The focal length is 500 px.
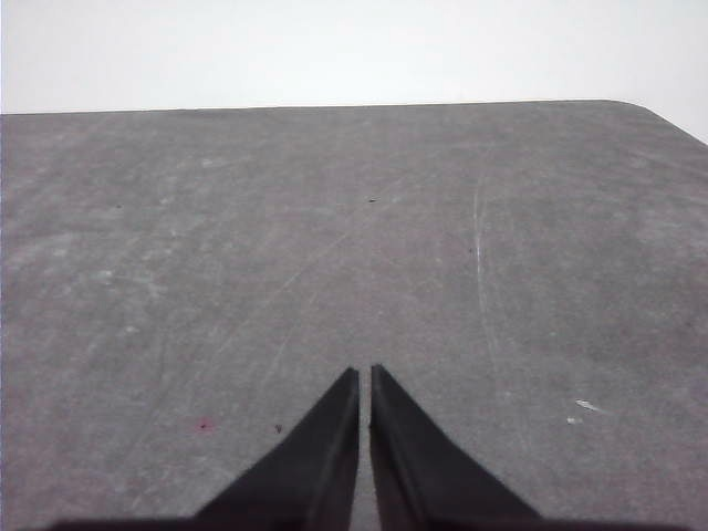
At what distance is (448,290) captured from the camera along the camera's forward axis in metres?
0.343

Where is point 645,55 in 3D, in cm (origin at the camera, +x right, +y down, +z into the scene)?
(37.1, -27.4, 66.1)

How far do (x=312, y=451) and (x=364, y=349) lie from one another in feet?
0.700

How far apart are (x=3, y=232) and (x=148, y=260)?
0.142 m

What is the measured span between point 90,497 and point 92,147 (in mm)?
463

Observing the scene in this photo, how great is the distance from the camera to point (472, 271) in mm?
362

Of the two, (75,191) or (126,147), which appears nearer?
(75,191)

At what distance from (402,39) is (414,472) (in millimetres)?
653

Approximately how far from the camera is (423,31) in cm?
64.0

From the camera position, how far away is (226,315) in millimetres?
323

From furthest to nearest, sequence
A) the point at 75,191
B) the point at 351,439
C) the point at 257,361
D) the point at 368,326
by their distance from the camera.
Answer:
the point at 75,191
the point at 368,326
the point at 257,361
the point at 351,439

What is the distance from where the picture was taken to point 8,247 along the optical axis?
394mm

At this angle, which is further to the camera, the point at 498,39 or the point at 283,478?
the point at 498,39

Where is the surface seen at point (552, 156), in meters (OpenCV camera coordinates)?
(0.202, -0.115, 0.538)

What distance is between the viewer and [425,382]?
0.274 m

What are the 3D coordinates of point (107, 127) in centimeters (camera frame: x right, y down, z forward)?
(-31.9, -17.0, 62.8)

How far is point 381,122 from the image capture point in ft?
2.105

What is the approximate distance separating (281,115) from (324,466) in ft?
2.097

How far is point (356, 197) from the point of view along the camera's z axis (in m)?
0.462

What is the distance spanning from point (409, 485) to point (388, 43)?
2.153ft

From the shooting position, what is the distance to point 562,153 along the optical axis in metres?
0.547

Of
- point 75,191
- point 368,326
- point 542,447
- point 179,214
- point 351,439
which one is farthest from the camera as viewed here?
point 75,191

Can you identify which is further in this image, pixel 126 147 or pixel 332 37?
pixel 332 37
